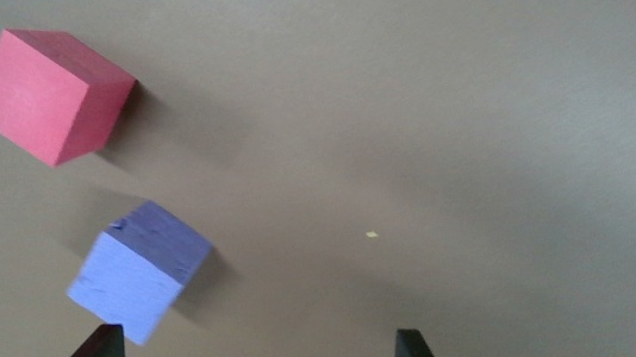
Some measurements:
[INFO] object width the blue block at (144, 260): 0.061 metres.
